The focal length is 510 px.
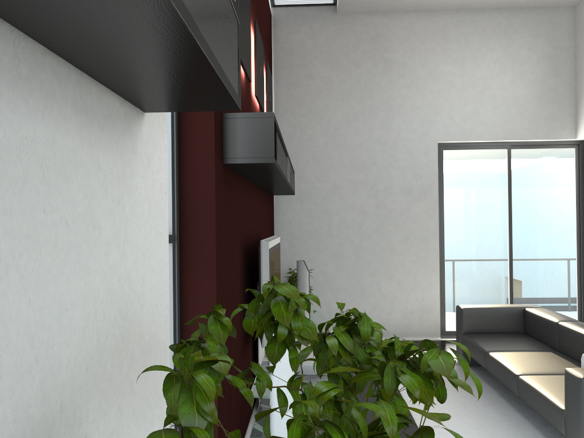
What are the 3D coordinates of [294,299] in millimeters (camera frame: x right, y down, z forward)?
(5, 170, 1066)

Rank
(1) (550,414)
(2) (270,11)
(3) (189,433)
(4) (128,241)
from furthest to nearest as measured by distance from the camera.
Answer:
(2) (270,11) > (1) (550,414) > (4) (128,241) > (3) (189,433)

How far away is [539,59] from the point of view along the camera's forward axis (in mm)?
6855

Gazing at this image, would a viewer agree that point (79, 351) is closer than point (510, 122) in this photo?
Yes

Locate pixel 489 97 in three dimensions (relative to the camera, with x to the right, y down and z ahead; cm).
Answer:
(268, -165, 688)

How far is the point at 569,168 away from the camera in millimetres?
6957

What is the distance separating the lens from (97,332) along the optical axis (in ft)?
4.02

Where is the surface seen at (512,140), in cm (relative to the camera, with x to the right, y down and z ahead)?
(299, -106, 686)

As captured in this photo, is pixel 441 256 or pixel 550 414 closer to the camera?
pixel 550 414

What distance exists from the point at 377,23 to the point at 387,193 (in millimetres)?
2338

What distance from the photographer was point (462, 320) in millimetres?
5582

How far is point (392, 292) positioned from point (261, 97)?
3.43m

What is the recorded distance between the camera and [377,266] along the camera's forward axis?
6.92m

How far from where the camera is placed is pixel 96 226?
122cm

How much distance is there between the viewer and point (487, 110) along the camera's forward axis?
6878 mm

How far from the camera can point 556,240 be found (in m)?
6.96

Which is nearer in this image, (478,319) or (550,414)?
(550,414)

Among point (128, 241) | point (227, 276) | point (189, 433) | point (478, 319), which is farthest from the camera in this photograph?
point (478, 319)

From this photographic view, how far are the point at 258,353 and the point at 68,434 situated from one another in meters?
3.31

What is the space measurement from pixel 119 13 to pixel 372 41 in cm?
660

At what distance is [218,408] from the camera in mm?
2744

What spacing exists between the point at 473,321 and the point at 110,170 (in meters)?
5.06

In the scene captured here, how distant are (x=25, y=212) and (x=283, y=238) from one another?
19.9ft
